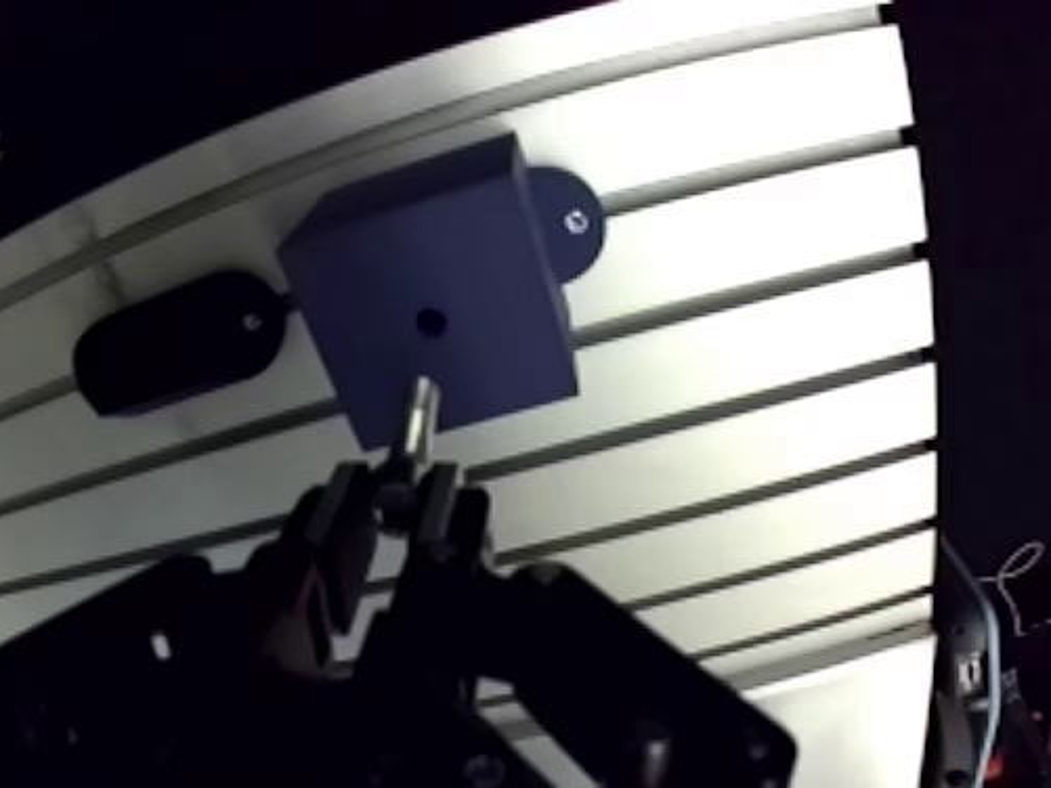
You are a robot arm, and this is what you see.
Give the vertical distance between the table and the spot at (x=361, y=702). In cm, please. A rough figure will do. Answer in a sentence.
It's 23 cm up.
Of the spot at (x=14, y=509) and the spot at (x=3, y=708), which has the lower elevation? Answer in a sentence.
The spot at (x=14, y=509) is lower.
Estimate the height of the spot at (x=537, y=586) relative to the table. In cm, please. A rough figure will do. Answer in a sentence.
Its height is 20 cm.
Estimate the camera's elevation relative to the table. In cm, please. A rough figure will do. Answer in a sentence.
The camera is at 29 cm.
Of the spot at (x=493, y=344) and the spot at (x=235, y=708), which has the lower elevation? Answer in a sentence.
It's the spot at (x=493, y=344).
